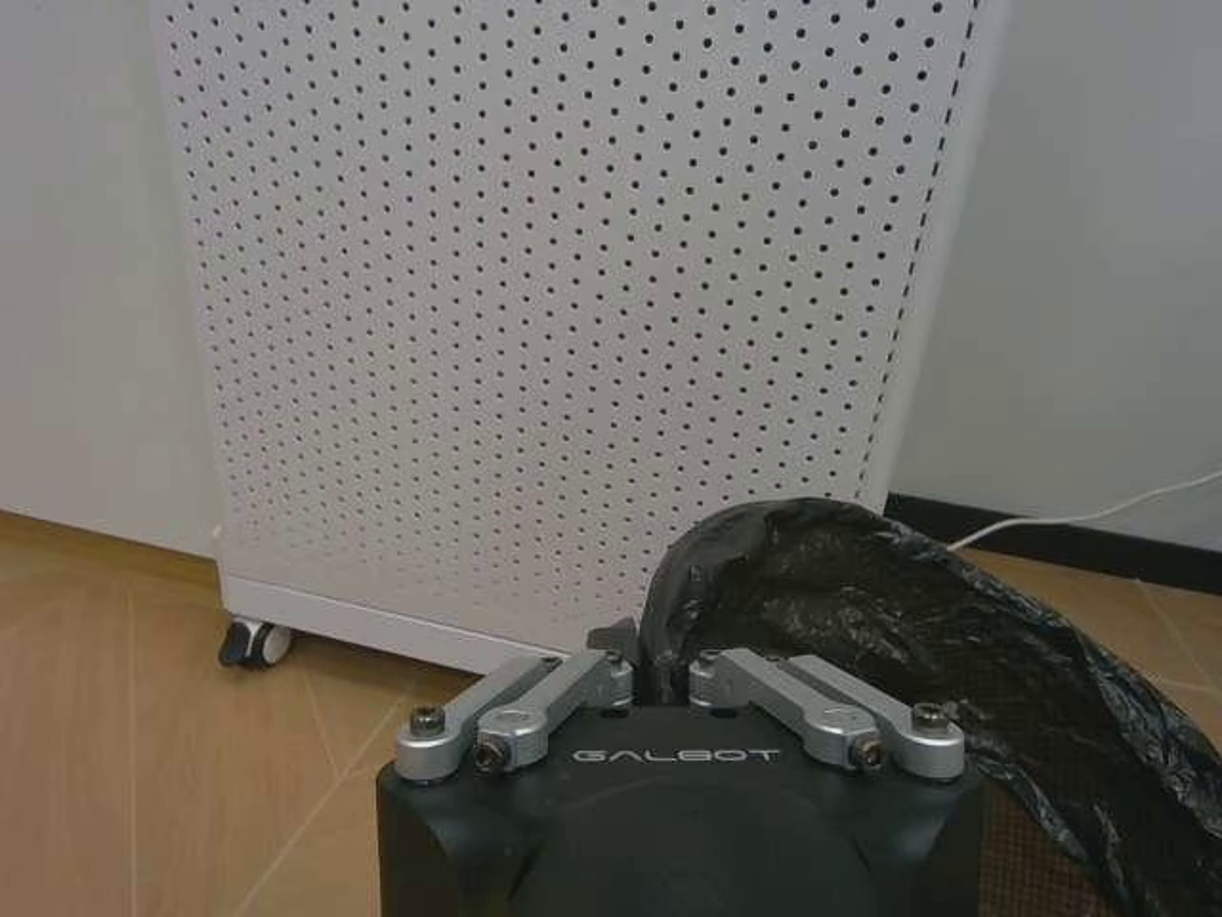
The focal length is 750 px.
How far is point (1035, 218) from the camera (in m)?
0.867
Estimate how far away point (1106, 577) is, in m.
0.992
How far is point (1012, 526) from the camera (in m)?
1.008
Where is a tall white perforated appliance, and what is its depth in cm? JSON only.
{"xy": [562, 277], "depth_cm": 48.4}
